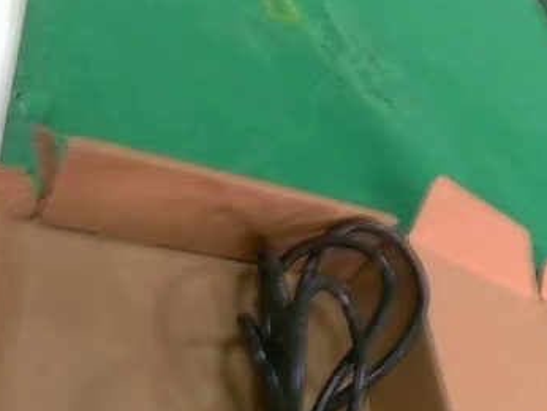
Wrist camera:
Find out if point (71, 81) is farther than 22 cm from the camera yes
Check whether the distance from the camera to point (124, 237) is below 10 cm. no
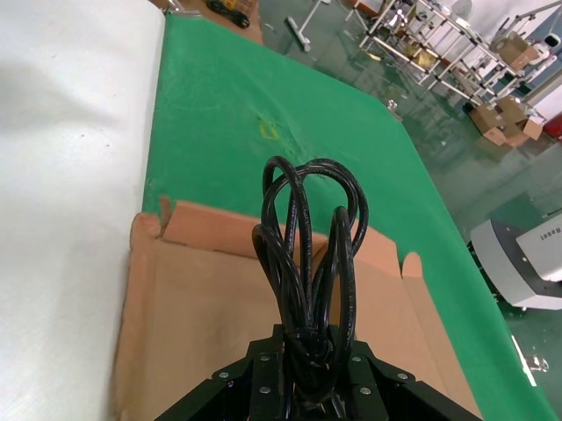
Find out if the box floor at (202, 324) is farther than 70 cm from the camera no
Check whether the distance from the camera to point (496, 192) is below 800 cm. yes
